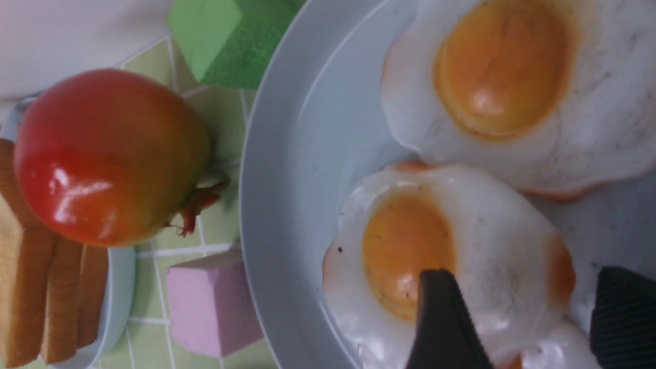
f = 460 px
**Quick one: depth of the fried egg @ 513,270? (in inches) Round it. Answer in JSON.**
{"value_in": 5}

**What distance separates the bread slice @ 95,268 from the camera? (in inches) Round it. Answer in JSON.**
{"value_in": 12}

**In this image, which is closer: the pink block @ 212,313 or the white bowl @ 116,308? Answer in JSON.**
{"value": "pink block"}

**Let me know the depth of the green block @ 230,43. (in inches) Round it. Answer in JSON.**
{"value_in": 7}

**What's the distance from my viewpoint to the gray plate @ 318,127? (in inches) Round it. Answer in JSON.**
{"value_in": 8}

